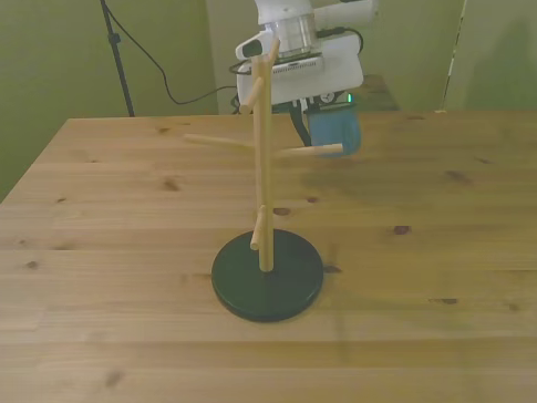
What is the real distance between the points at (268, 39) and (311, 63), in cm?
7.9
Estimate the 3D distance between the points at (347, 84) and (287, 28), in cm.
12.9
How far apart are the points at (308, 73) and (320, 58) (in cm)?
3.0
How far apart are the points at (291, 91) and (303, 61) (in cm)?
5.0
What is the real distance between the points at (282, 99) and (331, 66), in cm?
9.0
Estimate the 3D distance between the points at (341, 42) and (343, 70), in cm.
4.2
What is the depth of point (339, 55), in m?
0.662
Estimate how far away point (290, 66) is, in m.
0.677
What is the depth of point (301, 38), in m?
0.638
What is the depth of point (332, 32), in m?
0.666
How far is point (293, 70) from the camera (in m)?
0.678
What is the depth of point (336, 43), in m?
0.658
